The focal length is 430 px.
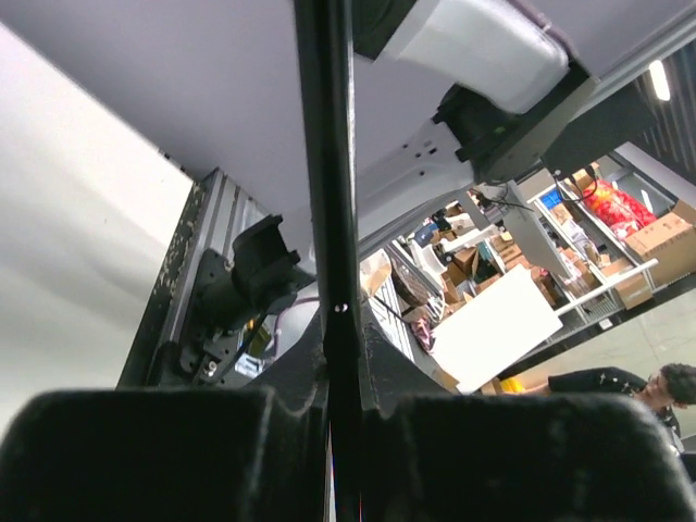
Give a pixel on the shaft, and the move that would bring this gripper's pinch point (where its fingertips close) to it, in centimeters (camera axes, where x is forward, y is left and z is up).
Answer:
[326,216], offset (-6.8, 0.3, 2.6)

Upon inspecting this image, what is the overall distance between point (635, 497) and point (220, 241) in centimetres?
61.2

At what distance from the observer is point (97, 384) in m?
0.346

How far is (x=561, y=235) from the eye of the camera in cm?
406.2

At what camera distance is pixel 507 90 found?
32.6cm

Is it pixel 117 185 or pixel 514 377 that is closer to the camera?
pixel 117 185

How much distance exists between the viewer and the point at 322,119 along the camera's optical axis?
0.239ft

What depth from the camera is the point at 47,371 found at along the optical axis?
321mm

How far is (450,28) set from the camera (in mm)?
249

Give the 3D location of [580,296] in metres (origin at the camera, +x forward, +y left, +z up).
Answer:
(3.855, -2.092, -0.350)

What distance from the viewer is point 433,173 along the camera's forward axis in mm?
392

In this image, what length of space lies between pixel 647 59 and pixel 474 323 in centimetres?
333.8

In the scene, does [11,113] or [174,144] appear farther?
[174,144]

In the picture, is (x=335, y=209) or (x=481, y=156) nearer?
(x=335, y=209)

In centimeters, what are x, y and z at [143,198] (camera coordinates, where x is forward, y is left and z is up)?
(52.5, 26.0, 7.4)

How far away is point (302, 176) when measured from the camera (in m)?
0.746

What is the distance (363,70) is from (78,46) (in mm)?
397

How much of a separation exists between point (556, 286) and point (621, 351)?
2.584ft
